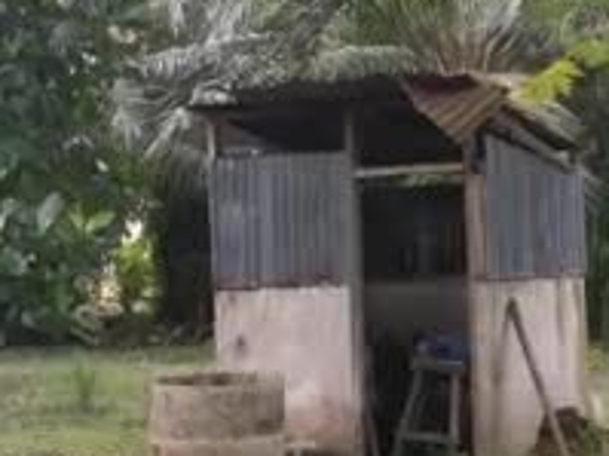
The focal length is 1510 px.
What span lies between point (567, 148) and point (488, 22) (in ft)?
17.9

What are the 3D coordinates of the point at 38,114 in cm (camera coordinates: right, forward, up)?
(-84, 485, 36)

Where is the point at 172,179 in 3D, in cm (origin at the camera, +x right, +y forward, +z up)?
(-170, 1983, 63)

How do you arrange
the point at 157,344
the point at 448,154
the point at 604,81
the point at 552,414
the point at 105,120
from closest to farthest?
1. the point at 105,120
2. the point at 552,414
3. the point at 448,154
4. the point at 604,81
5. the point at 157,344

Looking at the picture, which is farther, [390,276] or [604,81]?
[604,81]

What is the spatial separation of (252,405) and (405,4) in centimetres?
232

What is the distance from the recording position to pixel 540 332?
990 cm

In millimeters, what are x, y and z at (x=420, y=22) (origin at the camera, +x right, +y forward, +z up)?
(698, 9055, 1226)

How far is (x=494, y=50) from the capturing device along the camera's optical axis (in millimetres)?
16777

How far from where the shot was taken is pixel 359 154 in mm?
10225

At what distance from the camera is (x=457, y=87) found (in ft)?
29.8

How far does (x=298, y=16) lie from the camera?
8053 mm

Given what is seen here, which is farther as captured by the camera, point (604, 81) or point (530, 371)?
point (604, 81)

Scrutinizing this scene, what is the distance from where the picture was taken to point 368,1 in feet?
26.5

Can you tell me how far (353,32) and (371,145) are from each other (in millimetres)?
1765

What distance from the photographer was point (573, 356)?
10482mm

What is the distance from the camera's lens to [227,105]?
31.7 ft

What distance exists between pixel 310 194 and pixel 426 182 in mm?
1247

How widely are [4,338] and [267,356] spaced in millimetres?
4743

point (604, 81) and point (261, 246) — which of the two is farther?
point (604, 81)

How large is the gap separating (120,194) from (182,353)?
598 inches

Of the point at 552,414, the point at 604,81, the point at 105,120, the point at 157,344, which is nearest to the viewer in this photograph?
the point at 105,120

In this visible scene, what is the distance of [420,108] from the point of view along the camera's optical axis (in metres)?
8.95
